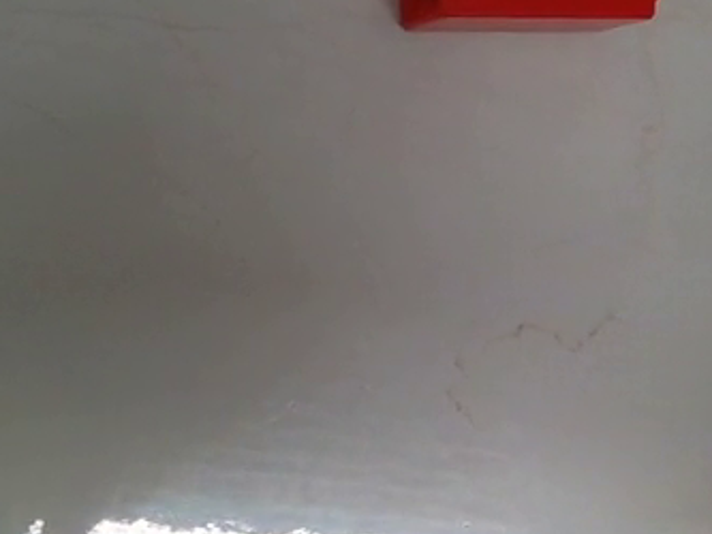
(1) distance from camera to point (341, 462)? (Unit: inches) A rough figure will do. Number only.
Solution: 6
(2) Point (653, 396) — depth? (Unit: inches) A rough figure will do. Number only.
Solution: 7
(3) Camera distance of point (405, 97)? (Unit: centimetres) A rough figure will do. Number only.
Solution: 14
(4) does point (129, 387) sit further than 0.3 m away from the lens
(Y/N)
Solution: N
